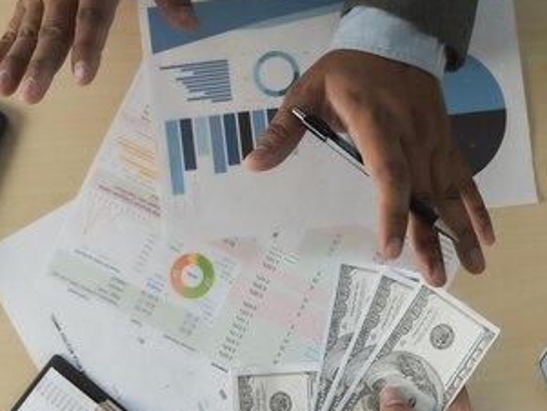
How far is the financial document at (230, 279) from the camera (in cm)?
84.9
